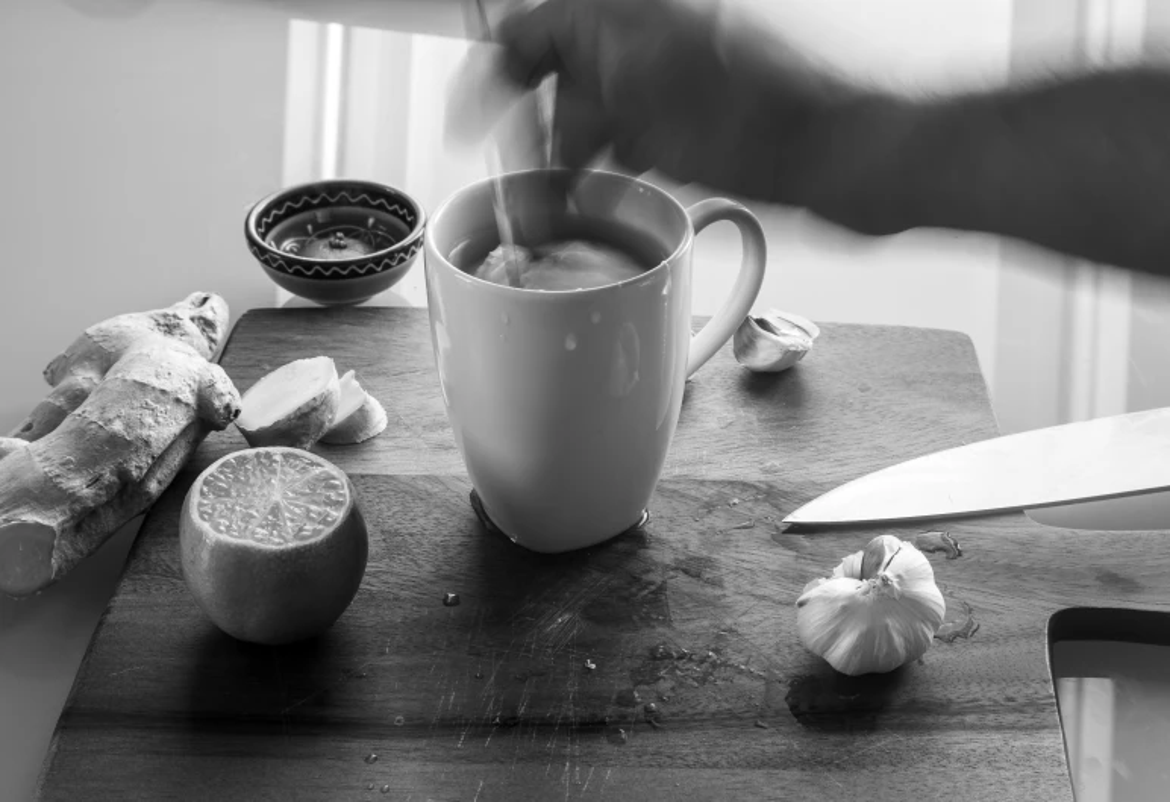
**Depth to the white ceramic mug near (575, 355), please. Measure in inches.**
24.2

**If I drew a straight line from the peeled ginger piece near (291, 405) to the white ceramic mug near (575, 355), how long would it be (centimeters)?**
14.6

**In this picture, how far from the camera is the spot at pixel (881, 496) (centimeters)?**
68.8

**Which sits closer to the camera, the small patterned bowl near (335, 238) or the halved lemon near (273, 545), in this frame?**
halved lemon

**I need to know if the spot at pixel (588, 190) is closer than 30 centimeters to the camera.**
No

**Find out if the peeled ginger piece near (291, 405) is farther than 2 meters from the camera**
No

